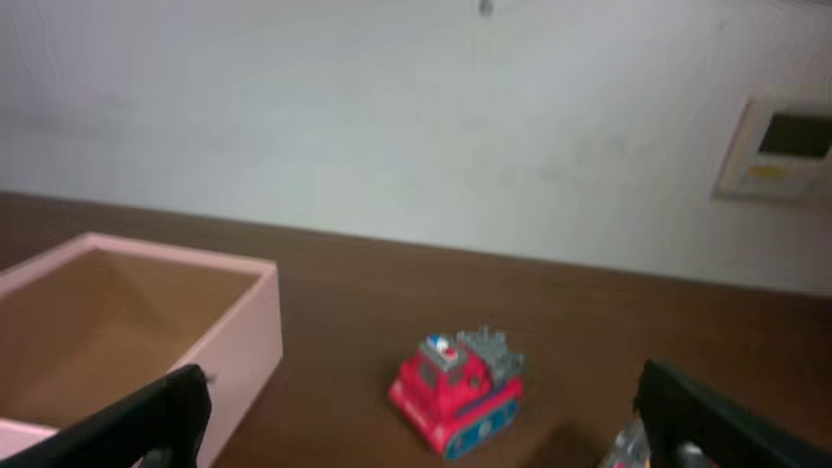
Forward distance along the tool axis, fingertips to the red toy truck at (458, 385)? 6.5 inches in the pointing direction.
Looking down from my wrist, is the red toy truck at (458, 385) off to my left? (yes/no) No.
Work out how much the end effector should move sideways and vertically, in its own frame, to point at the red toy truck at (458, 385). It's 1.3 inches right and 6.3 inches down in the gripper's frame.
